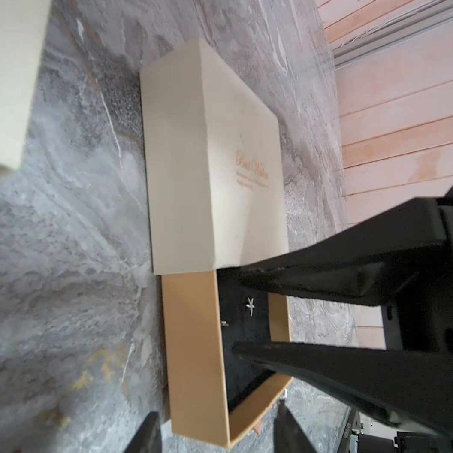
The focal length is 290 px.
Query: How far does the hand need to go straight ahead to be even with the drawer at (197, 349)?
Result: 0.032 meters.
